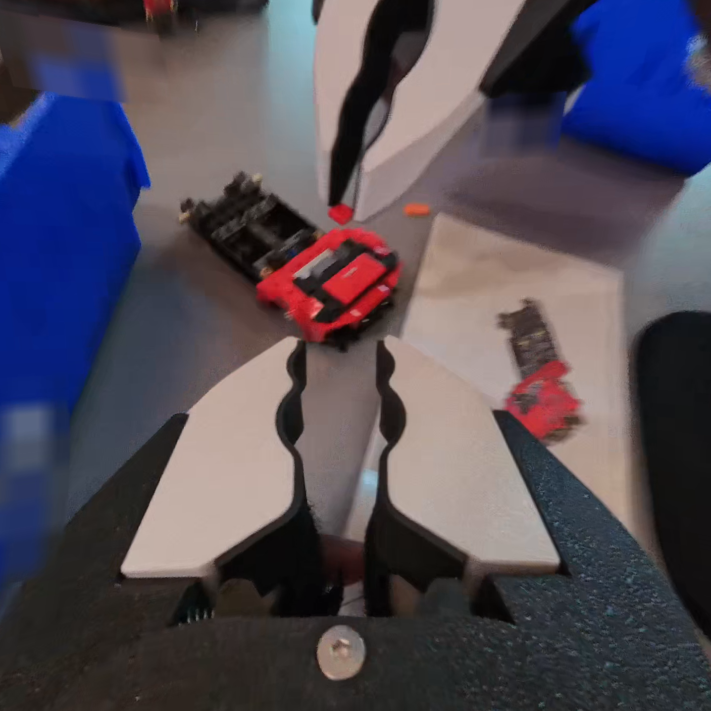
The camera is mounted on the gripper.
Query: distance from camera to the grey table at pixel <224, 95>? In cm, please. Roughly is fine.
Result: 32 cm
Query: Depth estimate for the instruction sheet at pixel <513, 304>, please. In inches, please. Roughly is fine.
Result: 10 in
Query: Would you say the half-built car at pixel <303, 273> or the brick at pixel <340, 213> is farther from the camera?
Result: the half-built car
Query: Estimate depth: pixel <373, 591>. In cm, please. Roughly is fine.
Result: 15 cm
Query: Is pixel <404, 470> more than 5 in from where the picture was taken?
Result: no
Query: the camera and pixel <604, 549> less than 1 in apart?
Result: no
